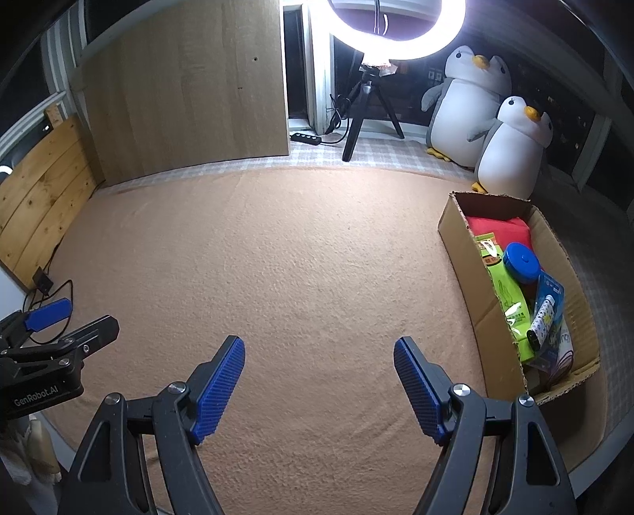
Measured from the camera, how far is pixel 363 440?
0.574ft

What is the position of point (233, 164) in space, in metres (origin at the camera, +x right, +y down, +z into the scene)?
(-0.168, -0.219, 0.432)

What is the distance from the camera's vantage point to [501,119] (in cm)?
25.3

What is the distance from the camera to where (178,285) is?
0.899 feet

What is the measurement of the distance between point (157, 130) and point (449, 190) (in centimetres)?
60.5

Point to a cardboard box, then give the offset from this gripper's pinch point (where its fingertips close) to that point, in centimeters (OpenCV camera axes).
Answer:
[464, 242], offset (16.0, -7.3, 10.7)

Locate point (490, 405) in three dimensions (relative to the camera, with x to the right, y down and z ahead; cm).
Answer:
(6.2, 4.7, 6.2)

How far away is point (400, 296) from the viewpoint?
0.254 meters

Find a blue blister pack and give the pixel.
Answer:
(549, 287)

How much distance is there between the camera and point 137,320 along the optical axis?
0.247 metres

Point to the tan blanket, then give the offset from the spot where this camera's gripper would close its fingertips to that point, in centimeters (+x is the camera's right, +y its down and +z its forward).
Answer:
[297,269], offset (-2.5, -4.2, 14.9)

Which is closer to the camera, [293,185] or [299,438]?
[299,438]

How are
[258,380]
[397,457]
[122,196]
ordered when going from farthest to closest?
[122,196] → [258,380] → [397,457]

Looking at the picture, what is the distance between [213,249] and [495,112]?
1.757ft

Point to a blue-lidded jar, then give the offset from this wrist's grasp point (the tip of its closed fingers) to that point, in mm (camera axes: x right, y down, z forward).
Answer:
(522,262), offset (208, -49, 58)

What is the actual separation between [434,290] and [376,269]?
0.072 meters

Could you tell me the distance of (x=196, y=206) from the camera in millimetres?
360

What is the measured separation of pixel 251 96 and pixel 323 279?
364 millimetres

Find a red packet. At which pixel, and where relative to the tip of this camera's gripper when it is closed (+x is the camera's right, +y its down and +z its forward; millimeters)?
[499,230], offset (218, -90, 104)

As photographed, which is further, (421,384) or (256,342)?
(256,342)

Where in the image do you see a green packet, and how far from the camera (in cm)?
[511,305], 18.1 cm

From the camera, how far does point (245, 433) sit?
0.592 feet

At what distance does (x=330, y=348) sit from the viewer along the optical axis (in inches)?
8.91
